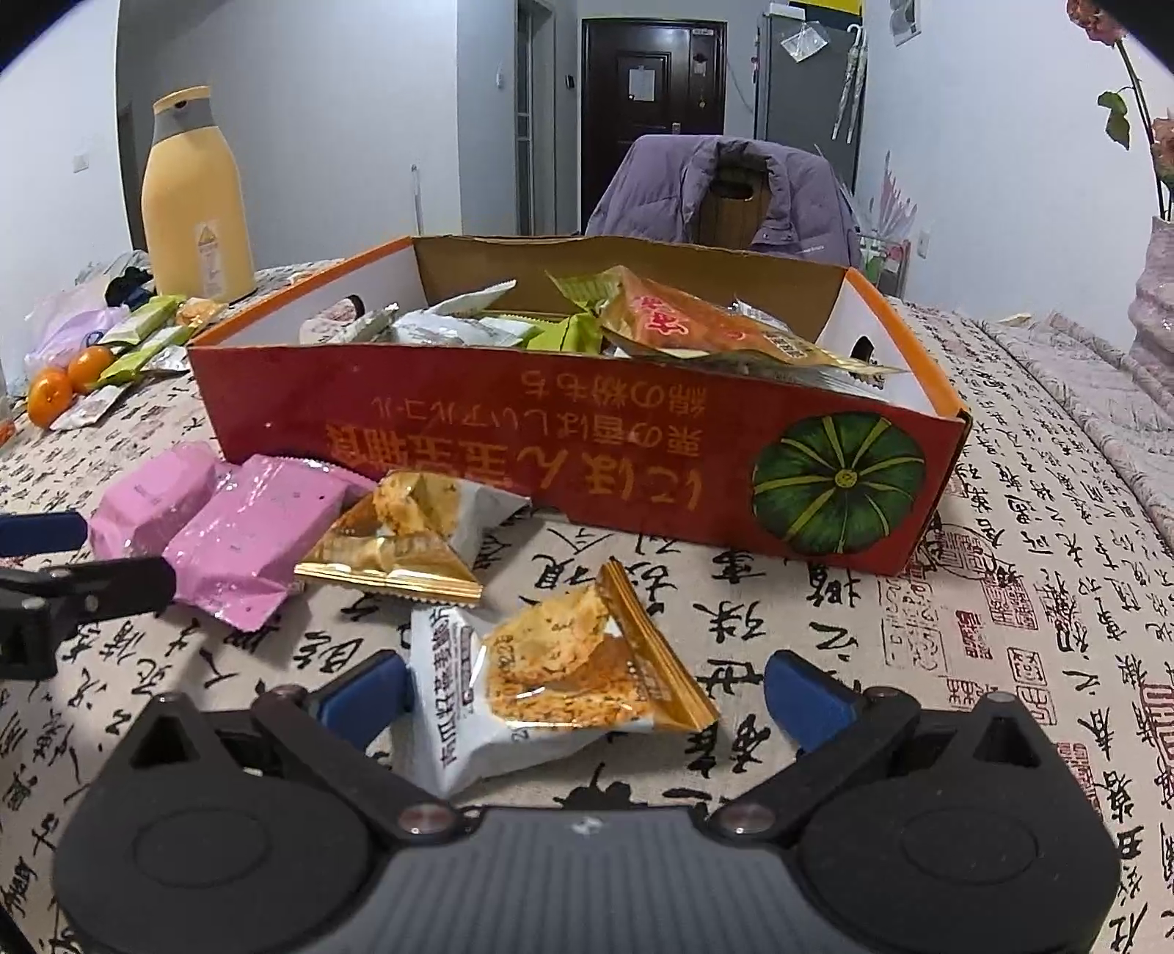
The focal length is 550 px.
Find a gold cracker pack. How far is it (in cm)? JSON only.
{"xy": [515, 693], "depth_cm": 12.0}
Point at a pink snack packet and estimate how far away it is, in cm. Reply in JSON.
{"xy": [234, 558], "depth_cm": 16.4}
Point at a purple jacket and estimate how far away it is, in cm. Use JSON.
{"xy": [654, 197], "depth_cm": 98.8}
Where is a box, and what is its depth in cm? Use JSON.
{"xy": [674, 452], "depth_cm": 17.5}
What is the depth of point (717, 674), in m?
0.16
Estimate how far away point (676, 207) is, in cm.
98.2
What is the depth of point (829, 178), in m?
0.89
